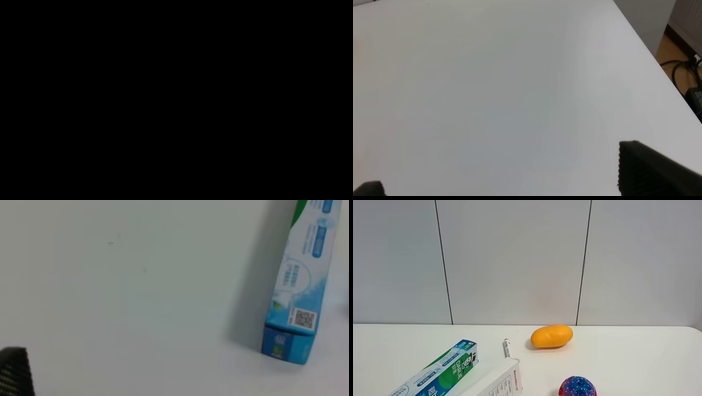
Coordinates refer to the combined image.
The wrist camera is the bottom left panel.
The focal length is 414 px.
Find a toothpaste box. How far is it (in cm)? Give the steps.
Location: (305, 256)
Endpoints: (284, 251), (330, 260)
Span in pixels = sqrt((330 - 284)**2 + (260 - 251)**2) = 47 px
Physical span ~ 4.0 cm
Depth = focal length * physical span / span in pixels = 414 * 4.0 / 47 = 35.2 cm
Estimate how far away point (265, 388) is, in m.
0.358
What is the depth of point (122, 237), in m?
0.488
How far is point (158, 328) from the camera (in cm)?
40.6
